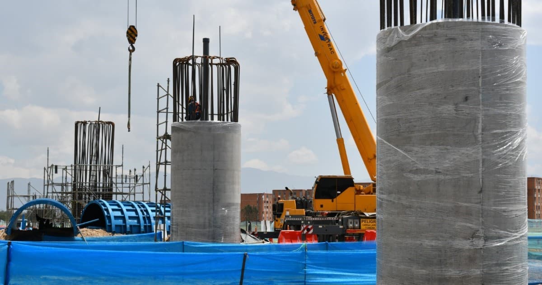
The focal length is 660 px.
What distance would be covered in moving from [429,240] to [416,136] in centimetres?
93

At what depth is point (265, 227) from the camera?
35.1 meters

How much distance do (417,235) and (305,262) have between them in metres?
4.58

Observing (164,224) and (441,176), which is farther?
(164,224)

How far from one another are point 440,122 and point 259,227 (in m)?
40.9

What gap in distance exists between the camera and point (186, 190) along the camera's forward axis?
15.6m

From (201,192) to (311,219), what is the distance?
6.22 m

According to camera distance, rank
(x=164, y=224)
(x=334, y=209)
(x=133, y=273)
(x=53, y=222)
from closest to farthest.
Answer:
(x=133, y=273) < (x=164, y=224) < (x=334, y=209) < (x=53, y=222)

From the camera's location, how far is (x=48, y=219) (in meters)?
21.0

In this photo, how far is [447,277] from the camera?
5.79 m

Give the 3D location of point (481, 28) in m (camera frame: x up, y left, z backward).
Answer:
(1.02, -1.89, -5.90)

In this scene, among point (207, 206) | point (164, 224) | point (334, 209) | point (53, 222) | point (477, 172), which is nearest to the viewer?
point (477, 172)

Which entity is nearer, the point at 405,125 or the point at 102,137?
the point at 405,125

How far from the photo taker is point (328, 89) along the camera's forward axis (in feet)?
77.9

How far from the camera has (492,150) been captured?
5824mm

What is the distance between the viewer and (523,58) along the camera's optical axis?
6211 millimetres

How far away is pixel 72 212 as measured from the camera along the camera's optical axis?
3241 cm

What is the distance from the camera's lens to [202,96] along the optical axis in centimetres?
1703

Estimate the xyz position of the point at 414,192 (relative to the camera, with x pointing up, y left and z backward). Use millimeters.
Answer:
(-444, -1292, -5902)

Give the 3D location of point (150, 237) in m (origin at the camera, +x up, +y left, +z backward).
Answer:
(-2.80, 3.58, -19.47)

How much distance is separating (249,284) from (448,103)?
16.3 ft

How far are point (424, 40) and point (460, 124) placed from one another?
2.73 feet

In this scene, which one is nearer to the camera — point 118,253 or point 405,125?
point 405,125
